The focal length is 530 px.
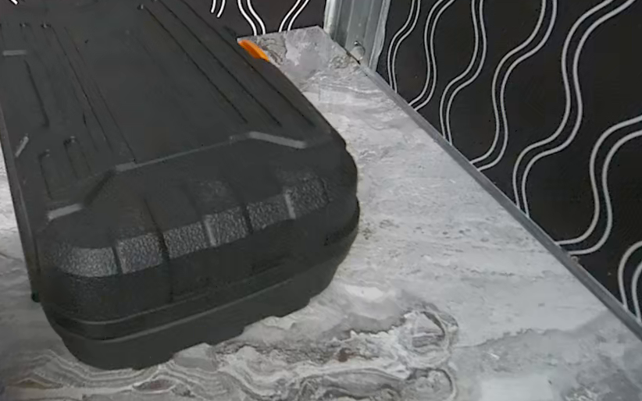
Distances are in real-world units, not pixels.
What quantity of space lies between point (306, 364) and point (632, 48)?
0.223 meters

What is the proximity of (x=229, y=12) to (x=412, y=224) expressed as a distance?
0.266 m

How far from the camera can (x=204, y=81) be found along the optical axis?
0.253 meters

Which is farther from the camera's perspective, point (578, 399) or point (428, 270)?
point (428, 270)

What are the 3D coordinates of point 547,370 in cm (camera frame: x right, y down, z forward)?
(8.3, 6.4, 25.0)

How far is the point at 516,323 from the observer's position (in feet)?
0.872

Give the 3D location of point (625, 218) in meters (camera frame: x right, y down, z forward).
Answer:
(0.148, 0.009, 0.344)

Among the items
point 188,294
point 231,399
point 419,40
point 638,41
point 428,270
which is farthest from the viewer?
point 419,40

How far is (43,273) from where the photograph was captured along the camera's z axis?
17.2 cm

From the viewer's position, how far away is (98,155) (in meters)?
0.198

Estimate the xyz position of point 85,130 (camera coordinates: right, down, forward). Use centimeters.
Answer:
(-10.1, -2.9, 21.1)

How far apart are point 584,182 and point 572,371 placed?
0.457ft

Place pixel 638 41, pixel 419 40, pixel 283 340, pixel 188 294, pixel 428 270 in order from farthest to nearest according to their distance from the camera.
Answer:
pixel 419 40
pixel 638 41
pixel 428 270
pixel 283 340
pixel 188 294

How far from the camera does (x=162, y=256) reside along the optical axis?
17.3 centimetres

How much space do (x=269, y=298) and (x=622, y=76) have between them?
0.223 metres

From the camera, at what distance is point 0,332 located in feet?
0.672

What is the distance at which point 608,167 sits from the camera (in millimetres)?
347

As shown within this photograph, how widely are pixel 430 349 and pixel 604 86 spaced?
17.7cm

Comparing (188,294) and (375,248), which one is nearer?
(188,294)

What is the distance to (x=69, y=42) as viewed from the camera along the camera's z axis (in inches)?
10.59

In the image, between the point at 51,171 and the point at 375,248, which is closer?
the point at 51,171

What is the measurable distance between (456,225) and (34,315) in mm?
217

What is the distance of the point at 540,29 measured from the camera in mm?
370
